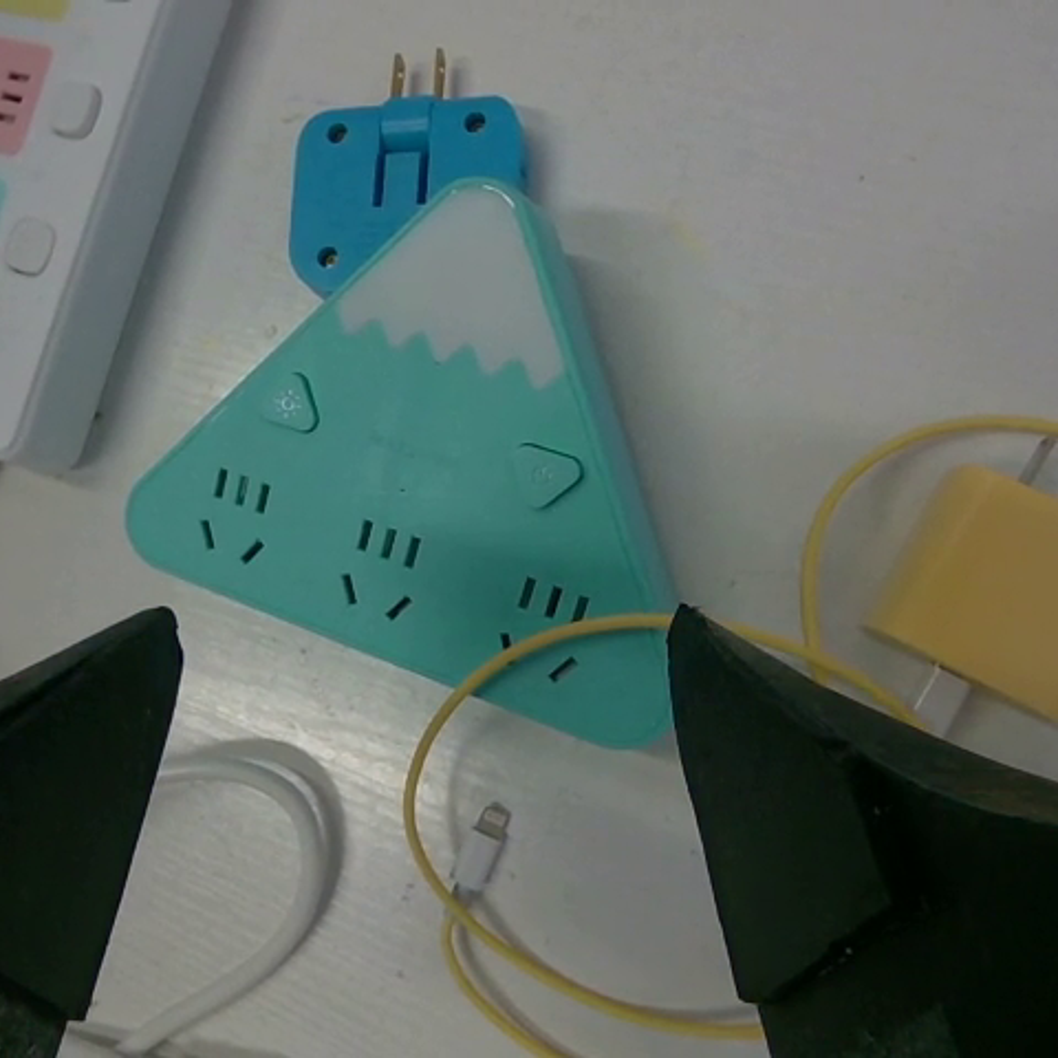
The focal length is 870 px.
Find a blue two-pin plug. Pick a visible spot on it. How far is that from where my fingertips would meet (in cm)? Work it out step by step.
Where the fingertips would meet: pixel (419, 632), depth ≈ 14.9 cm
Blue two-pin plug: pixel (411, 166), depth ≈ 23.6 cm
Forward = object depth - fingertip depth = 23.6 - 14.9 = 8.7 cm
Right of the fingertips ≈ -0.5 cm
Down from the fingertips ≈ -11.6 cm
Distance = √(forward² + right² + down²) = √(8.7² + (-0.5)² + (-11.6)²) = 14.5 cm
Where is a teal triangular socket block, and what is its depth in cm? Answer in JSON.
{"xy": [391, 508], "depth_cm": 20.7}
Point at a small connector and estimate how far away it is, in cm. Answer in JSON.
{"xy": [488, 838], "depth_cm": 22.6}
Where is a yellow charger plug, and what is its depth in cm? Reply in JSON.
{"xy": [1003, 583], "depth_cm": 18.2}
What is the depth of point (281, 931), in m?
0.24
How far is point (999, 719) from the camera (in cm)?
20.2
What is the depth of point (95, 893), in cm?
11.6
